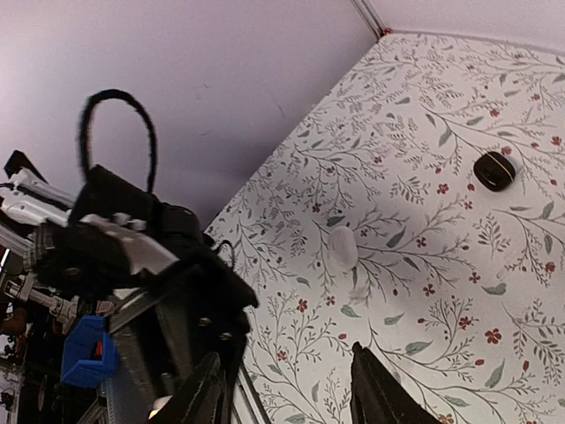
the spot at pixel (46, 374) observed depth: 2066 mm.
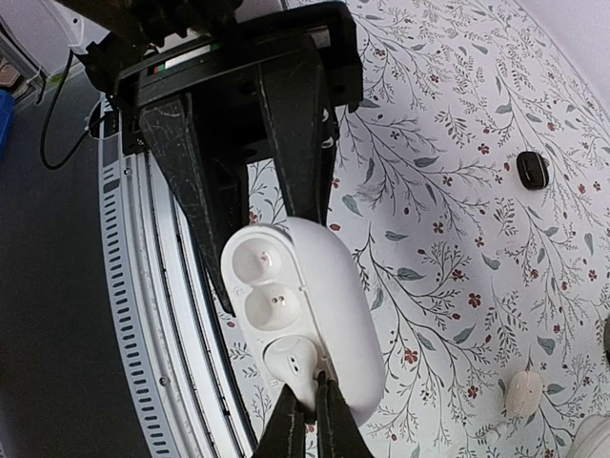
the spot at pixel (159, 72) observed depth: 104 mm.
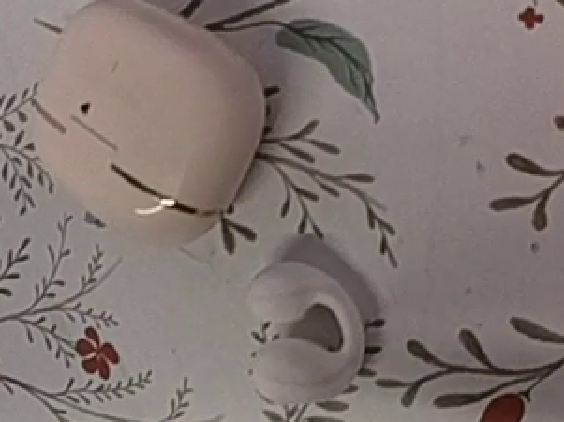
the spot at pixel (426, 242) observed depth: 118 mm.
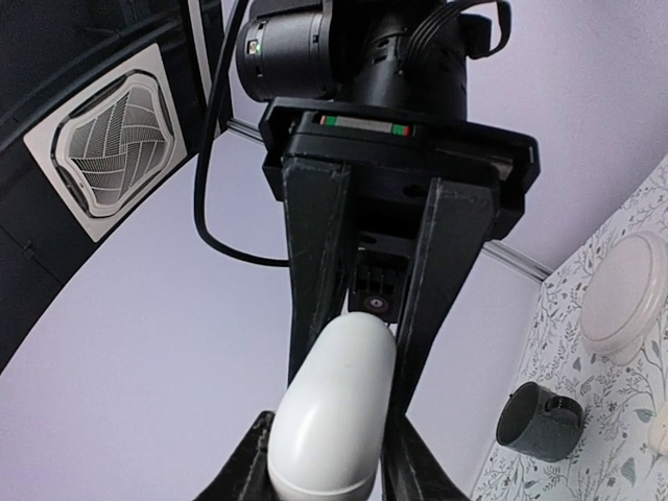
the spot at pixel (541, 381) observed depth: 504 mm.
